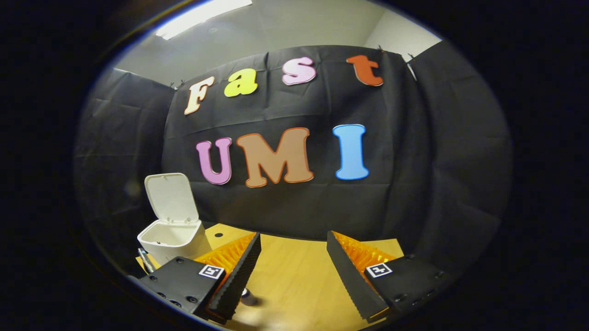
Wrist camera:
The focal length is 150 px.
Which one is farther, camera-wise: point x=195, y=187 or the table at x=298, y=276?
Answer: point x=195, y=187
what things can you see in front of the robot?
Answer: colourful letters, black cloth, a white bin, a wooden table
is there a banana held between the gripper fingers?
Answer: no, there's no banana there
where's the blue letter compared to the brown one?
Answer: the blue letter is to the right of the brown one.
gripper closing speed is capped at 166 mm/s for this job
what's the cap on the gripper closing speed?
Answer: 166 mm/s
